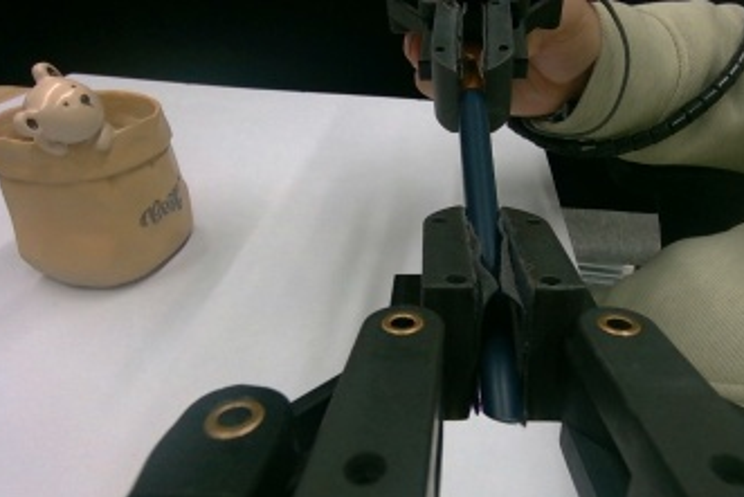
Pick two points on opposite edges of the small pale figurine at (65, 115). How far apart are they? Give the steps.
Real size: about 3.3 cm
Endpoints: (45, 150), (83, 86)
Apparent size = sqrt((83 - 45)^2 + (150 - 86)^2) = 74 px
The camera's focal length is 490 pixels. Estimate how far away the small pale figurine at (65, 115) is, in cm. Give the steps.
Depth = focal length * real size / apparent size = 490 * 3.3 / 74 = 21.9 cm
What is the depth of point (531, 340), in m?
0.085
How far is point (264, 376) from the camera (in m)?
0.218
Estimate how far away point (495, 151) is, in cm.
43.6
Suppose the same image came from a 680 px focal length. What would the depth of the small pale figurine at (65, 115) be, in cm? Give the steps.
Depth = focal length * real size / apparent size = 680 * 3.3 / 74 = 30.3 cm
